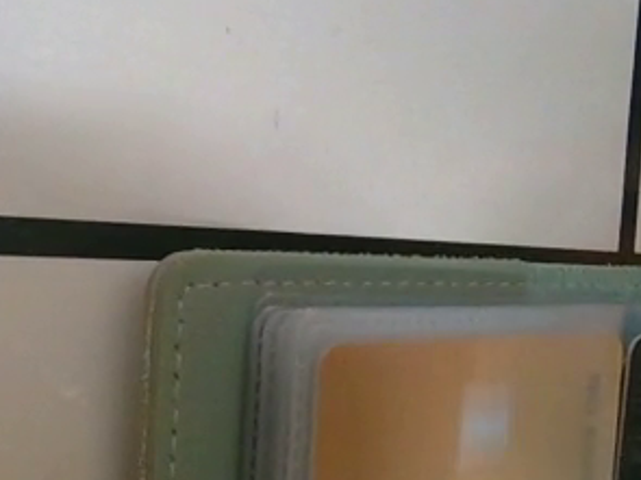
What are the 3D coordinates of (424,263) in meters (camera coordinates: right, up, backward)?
(0.013, -0.003, -0.110)

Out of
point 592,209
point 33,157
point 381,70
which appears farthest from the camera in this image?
point 592,209

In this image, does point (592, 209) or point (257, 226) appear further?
point (592, 209)

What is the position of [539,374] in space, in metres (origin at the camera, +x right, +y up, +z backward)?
(0.028, -0.018, -0.115)

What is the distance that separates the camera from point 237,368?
92 mm

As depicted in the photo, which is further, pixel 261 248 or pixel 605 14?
pixel 605 14

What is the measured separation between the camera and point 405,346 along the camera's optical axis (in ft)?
0.331

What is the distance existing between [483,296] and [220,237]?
35 mm

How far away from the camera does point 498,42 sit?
0.400ft

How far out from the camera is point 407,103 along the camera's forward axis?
0.371 feet

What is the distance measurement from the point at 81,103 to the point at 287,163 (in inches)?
1.02

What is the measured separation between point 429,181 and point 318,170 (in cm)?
1.8

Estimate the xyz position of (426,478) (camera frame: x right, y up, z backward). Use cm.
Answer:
(1.3, -2.9, -10.4)

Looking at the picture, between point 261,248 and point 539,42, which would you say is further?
point 539,42

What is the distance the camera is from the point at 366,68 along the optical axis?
0.358 feet

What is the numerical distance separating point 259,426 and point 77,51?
44 millimetres

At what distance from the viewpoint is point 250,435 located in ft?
0.297

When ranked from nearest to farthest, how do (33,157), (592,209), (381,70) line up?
1. (33,157)
2. (381,70)
3. (592,209)

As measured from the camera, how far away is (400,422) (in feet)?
0.331

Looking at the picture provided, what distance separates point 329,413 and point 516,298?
0.109 ft

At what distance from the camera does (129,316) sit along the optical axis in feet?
0.301

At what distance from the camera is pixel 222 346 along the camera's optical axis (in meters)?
0.091

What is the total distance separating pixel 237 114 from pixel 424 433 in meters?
0.044
